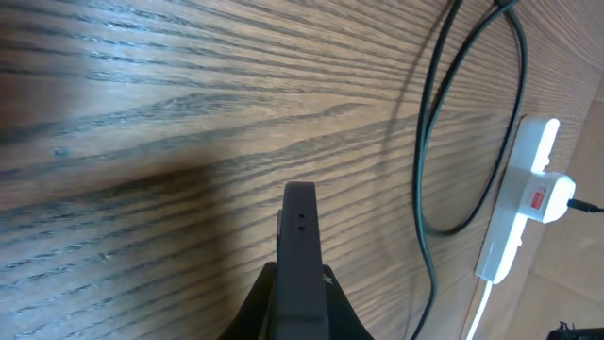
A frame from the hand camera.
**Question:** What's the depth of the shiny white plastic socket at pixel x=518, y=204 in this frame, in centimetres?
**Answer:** 34.5 centimetres

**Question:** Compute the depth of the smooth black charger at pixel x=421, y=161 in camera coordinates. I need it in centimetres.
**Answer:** 20.7 centimetres

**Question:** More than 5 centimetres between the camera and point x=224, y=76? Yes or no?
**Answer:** Yes

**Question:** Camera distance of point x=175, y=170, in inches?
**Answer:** 4.2 inches

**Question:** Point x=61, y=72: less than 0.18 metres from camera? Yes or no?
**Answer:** Yes

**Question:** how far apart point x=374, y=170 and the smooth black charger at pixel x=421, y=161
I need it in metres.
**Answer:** 0.045 metres

